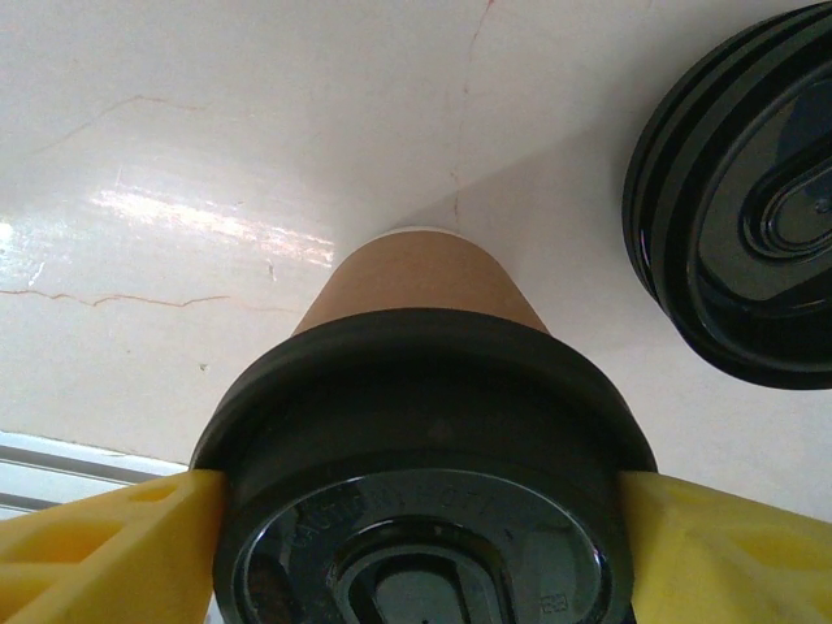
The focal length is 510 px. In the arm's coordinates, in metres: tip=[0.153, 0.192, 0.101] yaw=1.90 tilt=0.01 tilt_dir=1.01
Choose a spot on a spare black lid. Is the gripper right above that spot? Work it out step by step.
Spare black lid: pixel (741, 208)
Where the gripper would land: (420, 494)
Gap right in the picture: about 0.083 m
Gap up in the picture: about 0.036 m
Picture right, in the arm's axes = (cos(yaw), sin(yaw)) = (cos(1.90), sin(1.90)) = (-0.323, 0.946)
Picture up, in the arm's axes = (-sin(yaw), cos(yaw)) = (-0.946, -0.323)
Move = gap right * picture right + gap up * picture up = 0.083 * (-0.323, 0.946) + 0.036 * (-0.946, -0.323) = (-0.061, 0.067) m
Target = tip + move = (0.153, 0.192) + (-0.061, 0.067) = (0.092, 0.259) m
Length of the move = sqrt((-0.061)^2 + 0.067^2) = 0.091 m
Lined up (within 0.02 m)? 0.091 >= 0.02, so no
